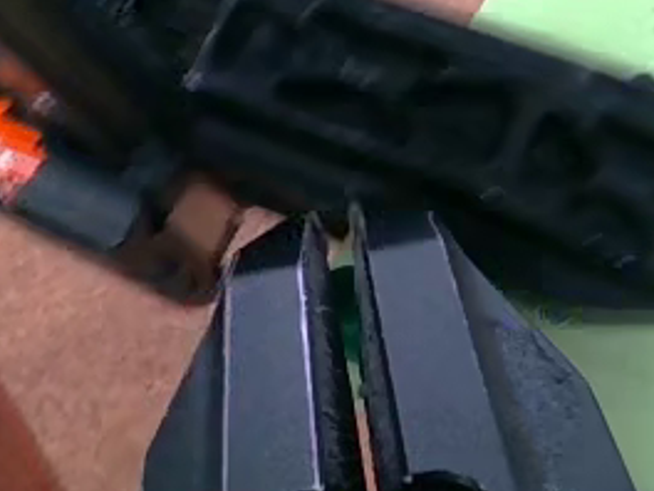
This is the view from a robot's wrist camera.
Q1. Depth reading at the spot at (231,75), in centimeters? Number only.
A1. 10.4

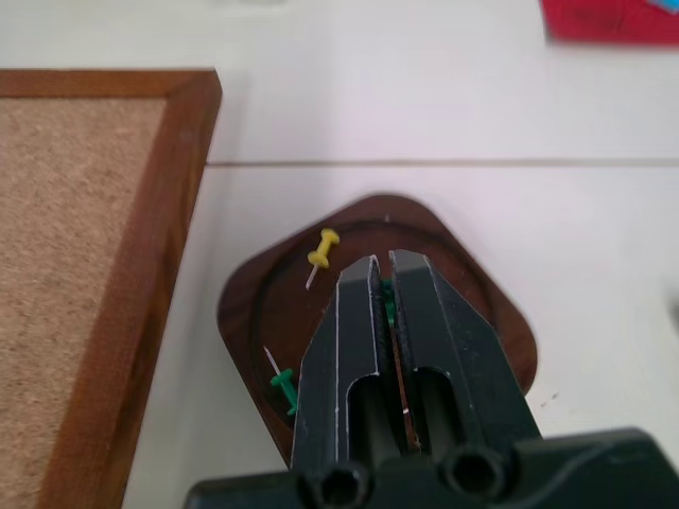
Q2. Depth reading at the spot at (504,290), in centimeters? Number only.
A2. 15.8

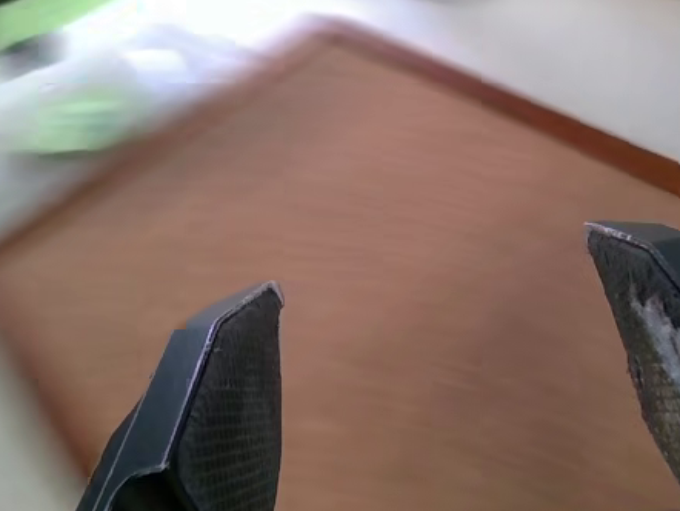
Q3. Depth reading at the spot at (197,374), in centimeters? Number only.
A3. 7.2

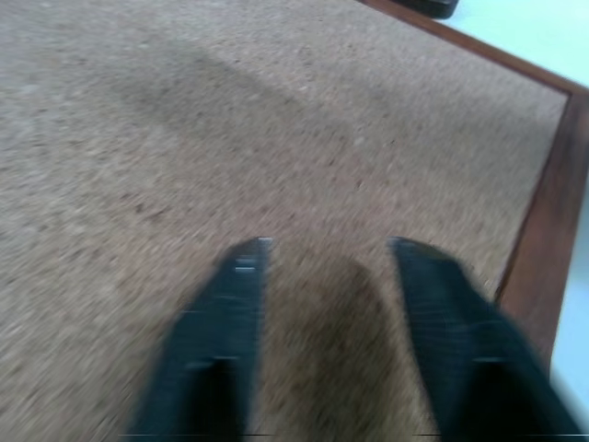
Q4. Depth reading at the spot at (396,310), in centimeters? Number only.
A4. 10.6

